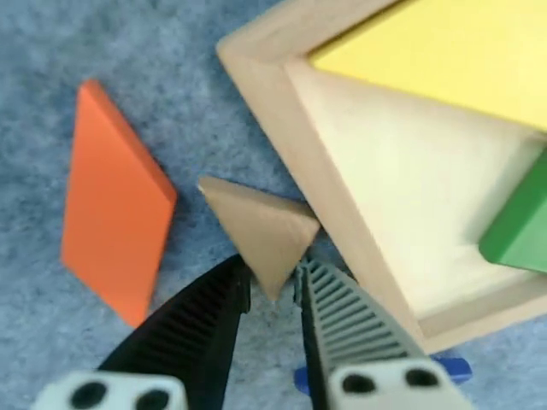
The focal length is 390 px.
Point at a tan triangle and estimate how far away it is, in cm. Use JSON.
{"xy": [260, 229], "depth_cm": 10.4}
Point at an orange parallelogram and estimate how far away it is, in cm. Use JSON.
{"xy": [112, 201], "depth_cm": 9.5}
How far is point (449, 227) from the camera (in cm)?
11.0
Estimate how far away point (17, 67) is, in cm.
8.5
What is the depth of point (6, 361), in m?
0.14
